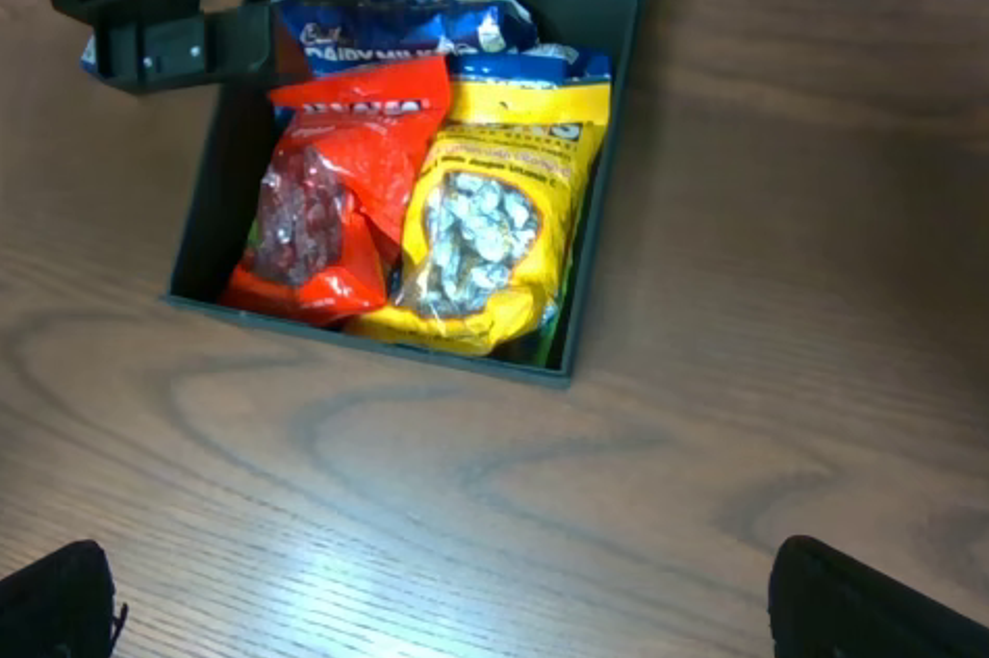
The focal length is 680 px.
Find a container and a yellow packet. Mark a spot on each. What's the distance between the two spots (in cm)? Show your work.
Container: at (584, 7), depth ≈ 31.8 cm
Yellow packet: at (504, 178), depth ≈ 32.1 cm
Offset in the image plane ≈ 8.9 cm
Depth offset = 32.1 − 31.8 = 0.3 cm
Distance = √(offset in the image plane² + depth offset²) = √(8.9² + 0.3²) = 8.9 cm
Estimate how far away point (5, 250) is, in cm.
44.0
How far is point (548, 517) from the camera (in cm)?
35.9
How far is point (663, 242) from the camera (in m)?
0.366
